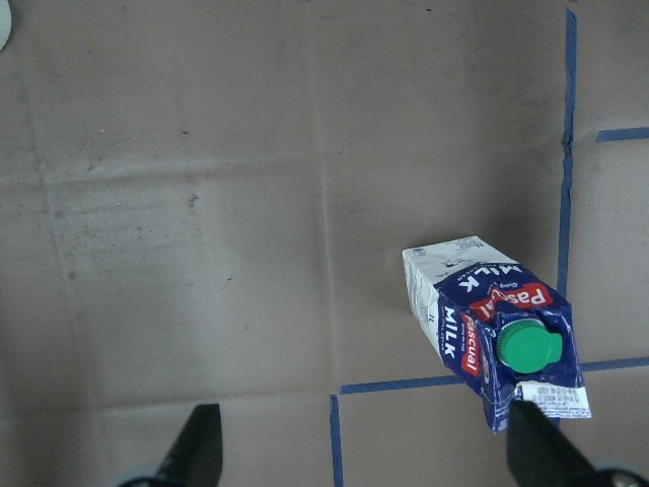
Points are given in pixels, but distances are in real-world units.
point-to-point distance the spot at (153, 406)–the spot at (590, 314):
45.8 cm
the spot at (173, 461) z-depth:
11.3 cm
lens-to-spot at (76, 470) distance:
49.7 cm
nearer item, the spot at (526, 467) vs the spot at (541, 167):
the spot at (526, 467)
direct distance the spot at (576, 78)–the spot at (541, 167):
8.5 cm
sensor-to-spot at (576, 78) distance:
42.9 cm
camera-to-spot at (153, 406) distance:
48.4 cm
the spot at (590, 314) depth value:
48.3 cm
